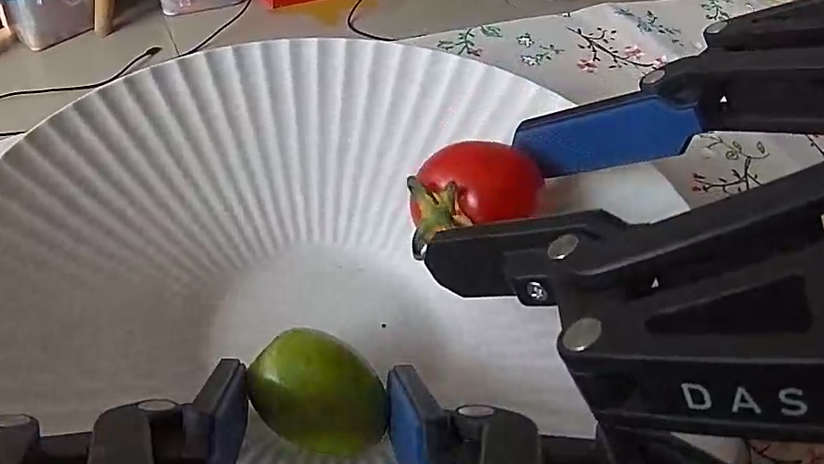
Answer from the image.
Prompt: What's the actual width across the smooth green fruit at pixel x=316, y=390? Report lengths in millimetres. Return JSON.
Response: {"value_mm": 34}

